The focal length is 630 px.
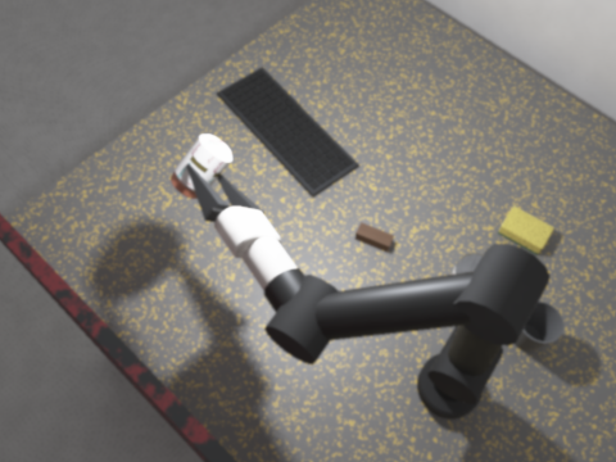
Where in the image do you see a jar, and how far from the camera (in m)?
(204, 162), 1.014 m

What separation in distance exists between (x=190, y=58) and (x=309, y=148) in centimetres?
150.6

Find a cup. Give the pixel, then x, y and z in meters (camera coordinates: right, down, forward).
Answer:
(540, 327), at (0.444, 0.185, 1.185)

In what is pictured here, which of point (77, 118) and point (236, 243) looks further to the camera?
point (77, 118)

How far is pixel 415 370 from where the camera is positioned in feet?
3.820

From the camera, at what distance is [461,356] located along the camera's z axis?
3.026ft

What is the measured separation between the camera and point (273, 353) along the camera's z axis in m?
1.181

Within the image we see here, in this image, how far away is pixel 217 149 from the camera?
3.344ft

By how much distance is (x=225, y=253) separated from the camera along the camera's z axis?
128.2cm

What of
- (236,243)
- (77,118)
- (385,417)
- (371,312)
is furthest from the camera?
(77,118)

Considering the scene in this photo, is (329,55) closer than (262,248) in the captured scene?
No

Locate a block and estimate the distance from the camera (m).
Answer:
[374,238], 1.268 m

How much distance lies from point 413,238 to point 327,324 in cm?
49.6

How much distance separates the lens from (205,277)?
1.256 meters

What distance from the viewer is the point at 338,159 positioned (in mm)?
1374

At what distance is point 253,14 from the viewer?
282.7 centimetres

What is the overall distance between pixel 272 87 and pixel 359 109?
209 mm

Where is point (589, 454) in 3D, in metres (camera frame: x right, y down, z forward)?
(0.497, 0.395, 1.090)

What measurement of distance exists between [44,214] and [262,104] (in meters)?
0.526

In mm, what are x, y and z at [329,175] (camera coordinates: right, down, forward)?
(46, -120, 1355)

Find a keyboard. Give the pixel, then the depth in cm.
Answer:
[288,131], 141.1 cm
